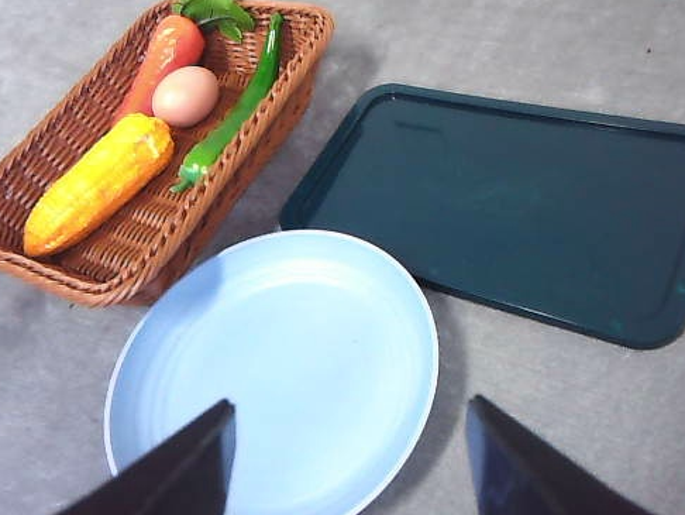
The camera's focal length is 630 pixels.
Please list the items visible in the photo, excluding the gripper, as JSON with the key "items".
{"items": ["brown woven basket", "yellow corn cob", "egg", "orange carrot with green leaves", "long green pepper", "light blue round plate", "dark green rectangular tray"]}
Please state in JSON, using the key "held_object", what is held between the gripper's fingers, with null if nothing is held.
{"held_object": null}
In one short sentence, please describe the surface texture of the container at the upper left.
The container has a woven, wicker-like texture.
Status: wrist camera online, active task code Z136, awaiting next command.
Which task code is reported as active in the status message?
Task code Z136
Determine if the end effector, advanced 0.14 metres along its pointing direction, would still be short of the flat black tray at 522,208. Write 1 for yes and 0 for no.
1
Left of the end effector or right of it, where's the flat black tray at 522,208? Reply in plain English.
It's right for the flat black tray at 522,208.
